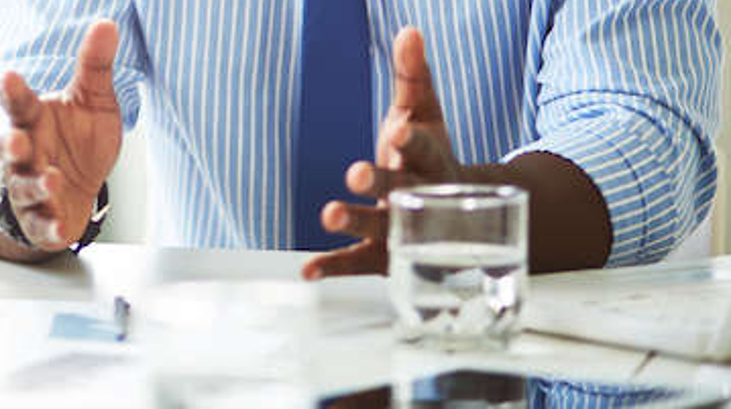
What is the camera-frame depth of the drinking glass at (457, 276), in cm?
316.2
